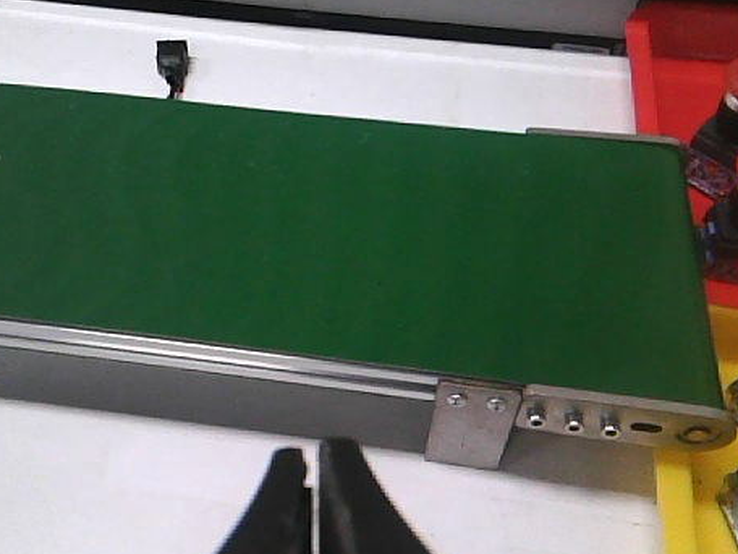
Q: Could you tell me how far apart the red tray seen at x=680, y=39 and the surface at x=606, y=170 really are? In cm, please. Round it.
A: Roughly 21 cm.
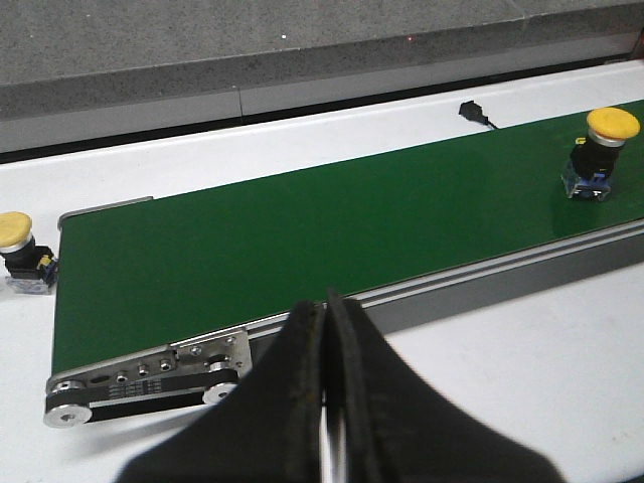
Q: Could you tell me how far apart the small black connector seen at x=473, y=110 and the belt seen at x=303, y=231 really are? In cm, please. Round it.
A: Roughly 34 cm.
